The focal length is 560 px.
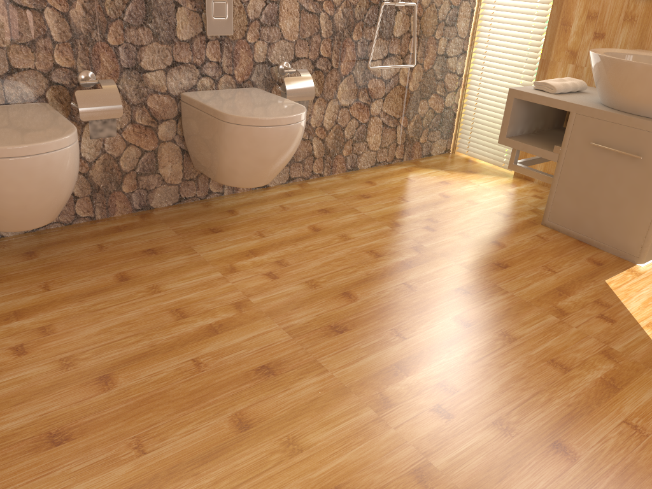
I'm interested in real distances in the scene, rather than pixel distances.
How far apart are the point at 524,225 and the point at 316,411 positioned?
5.27 feet

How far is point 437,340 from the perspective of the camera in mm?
1765

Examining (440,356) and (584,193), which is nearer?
(440,356)

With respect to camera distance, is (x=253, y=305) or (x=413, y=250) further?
(x=413, y=250)

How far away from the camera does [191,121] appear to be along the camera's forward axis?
231 centimetres

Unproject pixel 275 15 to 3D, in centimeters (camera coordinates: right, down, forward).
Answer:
(-22, -100, 247)

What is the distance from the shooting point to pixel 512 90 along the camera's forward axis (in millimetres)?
2626

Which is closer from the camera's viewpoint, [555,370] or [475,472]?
[475,472]

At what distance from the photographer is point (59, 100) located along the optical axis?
208 centimetres

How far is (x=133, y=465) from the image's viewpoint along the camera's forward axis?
4.12ft

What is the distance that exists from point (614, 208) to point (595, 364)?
93cm

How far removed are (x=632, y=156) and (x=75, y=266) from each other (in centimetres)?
217

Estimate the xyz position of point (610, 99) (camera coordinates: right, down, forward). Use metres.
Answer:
(1.18, -0.60, 2.33)

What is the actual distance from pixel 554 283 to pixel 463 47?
171 centimetres

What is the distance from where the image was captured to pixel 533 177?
2.67 meters

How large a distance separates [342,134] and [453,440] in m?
1.92

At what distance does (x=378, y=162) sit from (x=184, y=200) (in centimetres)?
119

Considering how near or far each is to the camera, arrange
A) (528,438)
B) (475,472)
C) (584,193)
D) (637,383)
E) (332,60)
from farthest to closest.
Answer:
(332,60), (584,193), (637,383), (528,438), (475,472)

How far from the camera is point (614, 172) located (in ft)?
7.66

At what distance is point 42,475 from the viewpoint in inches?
47.9

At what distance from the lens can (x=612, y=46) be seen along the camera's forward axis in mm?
2706

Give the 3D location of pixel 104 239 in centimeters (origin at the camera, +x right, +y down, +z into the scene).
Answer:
(-87, -2, 223)

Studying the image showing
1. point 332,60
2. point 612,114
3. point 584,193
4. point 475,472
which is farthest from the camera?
point 332,60
